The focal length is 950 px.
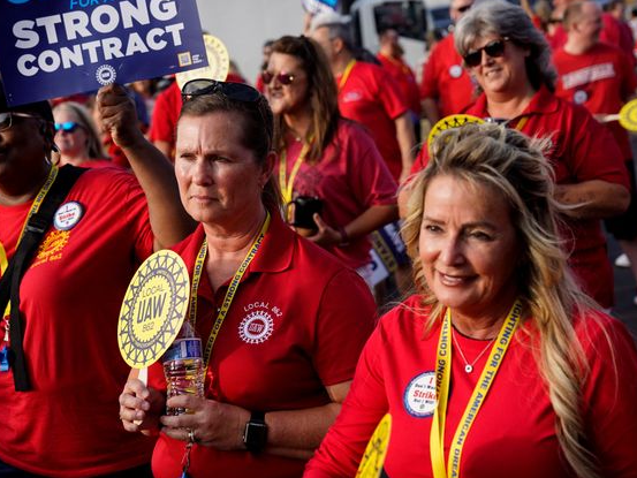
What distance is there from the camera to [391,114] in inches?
257

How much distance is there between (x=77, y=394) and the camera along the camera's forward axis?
2983 mm

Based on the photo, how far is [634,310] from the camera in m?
7.12

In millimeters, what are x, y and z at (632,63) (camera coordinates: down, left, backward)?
(-1439, -2581, -7895)

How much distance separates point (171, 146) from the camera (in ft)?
24.1

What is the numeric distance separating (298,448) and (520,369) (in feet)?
2.19

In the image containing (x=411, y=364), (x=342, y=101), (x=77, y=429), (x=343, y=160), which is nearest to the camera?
(x=411, y=364)

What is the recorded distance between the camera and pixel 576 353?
2.08m

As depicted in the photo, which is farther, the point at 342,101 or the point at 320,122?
the point at 342,101

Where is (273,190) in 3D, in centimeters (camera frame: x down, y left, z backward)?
(-15, 14, -290)

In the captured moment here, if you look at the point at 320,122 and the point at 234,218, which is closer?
the point at 234,218

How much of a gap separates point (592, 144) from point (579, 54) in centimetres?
390

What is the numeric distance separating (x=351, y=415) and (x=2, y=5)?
5.38 feet

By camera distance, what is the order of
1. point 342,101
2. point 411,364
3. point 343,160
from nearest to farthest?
point 411,364 < point 343,160 < point 342,101

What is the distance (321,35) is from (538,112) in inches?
133

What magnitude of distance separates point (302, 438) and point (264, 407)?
0.13 m

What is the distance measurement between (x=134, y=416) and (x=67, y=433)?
0.64 metres

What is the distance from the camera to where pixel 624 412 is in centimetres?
204

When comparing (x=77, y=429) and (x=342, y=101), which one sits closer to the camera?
(x=77, y=429)

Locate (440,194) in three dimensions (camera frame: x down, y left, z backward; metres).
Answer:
(-0.10, -0.29, -2.23)

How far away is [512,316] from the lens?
224 cm

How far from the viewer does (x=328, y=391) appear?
2.54 metres

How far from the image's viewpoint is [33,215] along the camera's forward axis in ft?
10.2
